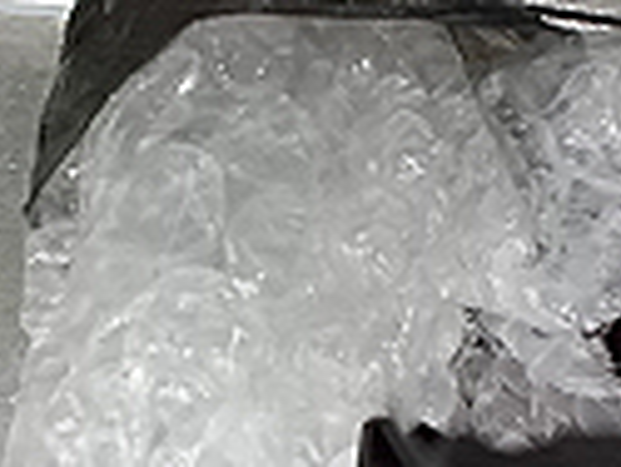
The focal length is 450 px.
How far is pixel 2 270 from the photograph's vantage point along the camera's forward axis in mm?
571

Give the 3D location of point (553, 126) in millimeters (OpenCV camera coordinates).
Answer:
(96, -42, 178)

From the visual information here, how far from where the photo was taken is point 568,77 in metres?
0.172

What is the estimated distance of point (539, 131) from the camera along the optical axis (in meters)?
0.180

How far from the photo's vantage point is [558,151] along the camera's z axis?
17.8cm

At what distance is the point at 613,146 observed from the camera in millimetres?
172

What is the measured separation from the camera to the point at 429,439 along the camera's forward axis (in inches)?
4.35

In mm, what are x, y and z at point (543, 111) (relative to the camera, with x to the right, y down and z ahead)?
(92, -48, 178)

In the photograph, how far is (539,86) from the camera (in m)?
0.178

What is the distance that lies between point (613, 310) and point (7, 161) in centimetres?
64.7

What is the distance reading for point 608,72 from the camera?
0.549 feet

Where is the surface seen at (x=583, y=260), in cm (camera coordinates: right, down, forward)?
(10.9, 1.1, 17.9)

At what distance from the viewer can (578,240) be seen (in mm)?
180
